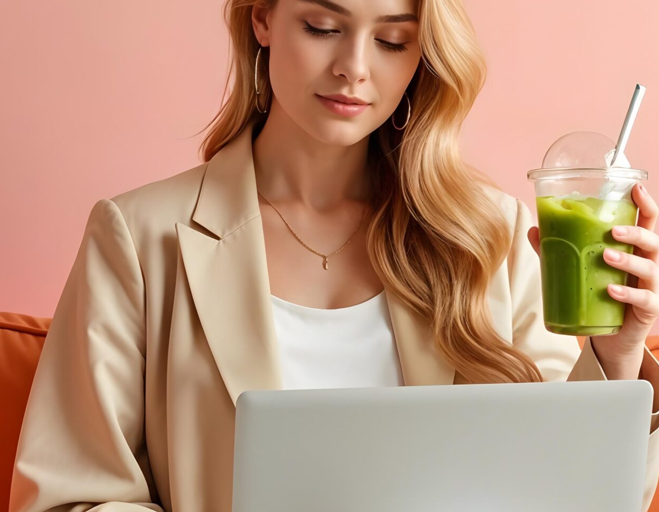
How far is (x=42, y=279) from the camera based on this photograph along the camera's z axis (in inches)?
84.8

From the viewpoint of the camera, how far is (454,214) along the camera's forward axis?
173 centimetres

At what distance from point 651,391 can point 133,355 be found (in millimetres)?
737

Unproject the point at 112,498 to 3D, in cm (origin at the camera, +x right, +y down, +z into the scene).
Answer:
(-27, 30, 150)

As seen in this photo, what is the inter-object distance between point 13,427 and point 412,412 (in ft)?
3.08

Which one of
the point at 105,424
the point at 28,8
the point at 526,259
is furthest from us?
the point at 28,8

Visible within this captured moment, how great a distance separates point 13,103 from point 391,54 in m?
0.78

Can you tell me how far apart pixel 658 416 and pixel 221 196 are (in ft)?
2.15

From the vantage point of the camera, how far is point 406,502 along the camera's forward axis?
3.57 feet

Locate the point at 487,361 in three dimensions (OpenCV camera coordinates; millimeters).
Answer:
(213, 143, 1629)

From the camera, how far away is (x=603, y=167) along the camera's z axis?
4.12 feet

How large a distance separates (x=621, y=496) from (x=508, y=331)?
0.58 meters

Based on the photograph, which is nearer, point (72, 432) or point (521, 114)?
point (72, 432)

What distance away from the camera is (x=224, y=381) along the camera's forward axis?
60.1 inches

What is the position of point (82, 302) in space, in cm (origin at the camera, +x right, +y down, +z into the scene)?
(-32, 6, 159)

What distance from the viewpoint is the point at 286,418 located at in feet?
3.44

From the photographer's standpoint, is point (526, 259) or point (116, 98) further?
point (116, 98)

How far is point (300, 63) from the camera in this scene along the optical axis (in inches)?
63.3

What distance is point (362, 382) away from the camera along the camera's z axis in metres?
1.63

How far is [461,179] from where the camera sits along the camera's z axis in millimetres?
1783

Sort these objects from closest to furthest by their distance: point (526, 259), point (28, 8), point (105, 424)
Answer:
point (105, 424) → point (526, 259) → point (28, 8)

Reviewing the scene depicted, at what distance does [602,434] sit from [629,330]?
36cm

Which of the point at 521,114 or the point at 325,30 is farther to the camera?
the point at 521,114
